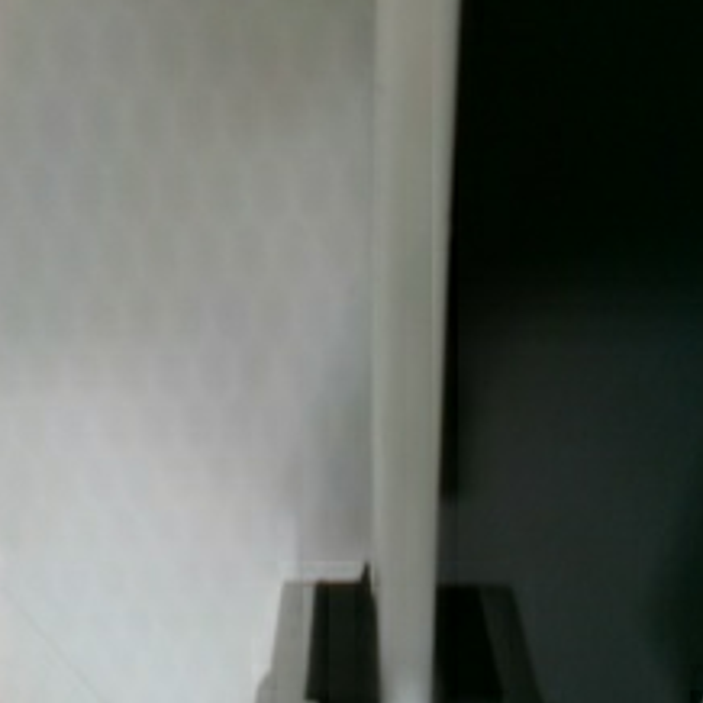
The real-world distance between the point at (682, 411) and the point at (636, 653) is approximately 1.3 inches.
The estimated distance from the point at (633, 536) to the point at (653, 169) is 1.7 inches.
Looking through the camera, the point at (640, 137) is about 3.4 inches away.
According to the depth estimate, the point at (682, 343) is 3.7 inches from the camera.
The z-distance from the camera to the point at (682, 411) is 3.8 inches.
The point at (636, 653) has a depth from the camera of 4.3 inches.
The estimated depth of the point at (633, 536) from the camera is 4.0 inches.
